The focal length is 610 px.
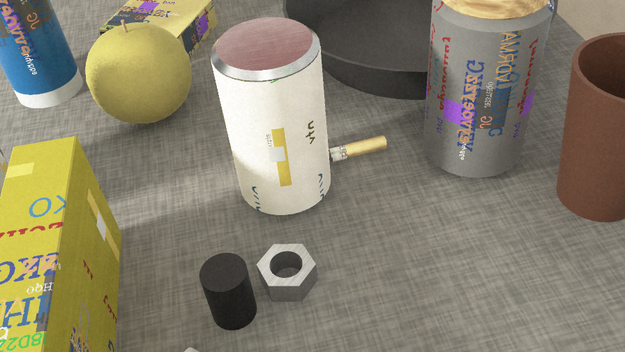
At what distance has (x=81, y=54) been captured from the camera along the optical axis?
59.9 centimetres

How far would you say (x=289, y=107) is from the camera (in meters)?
0.357

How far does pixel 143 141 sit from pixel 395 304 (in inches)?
9.88

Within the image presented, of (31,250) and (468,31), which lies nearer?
(31,250)

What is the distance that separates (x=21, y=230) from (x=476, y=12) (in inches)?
10.71

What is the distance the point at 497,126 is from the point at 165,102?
25.1 cm

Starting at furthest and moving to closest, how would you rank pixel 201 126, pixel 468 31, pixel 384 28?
pixel 384 28
pixel 201 126
pixel 468 31

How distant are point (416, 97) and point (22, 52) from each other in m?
0.327

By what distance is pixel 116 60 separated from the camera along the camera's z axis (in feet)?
1.499

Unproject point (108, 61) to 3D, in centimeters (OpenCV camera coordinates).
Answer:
(-15.4, -8.7, 45.9)

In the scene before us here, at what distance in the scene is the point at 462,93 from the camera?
0.384 m

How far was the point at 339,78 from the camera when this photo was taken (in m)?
0.524

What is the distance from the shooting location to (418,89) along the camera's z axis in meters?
0.488

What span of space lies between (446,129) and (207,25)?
29.4 cm

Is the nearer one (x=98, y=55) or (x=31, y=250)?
(x=31, y=250)

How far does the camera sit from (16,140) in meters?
0.510

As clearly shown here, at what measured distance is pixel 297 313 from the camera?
1.208 feet

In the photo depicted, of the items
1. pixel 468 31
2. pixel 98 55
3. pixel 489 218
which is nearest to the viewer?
pixel 468 31

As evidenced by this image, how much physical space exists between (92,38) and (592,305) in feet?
1.692

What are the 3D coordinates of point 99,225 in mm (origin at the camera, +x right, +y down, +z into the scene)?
(-131, 31, 374)

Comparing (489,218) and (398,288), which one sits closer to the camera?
(398,288)

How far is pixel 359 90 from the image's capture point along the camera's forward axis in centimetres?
52.1

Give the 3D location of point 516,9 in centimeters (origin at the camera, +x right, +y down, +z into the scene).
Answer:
(11.4, -9.3, 34.1)
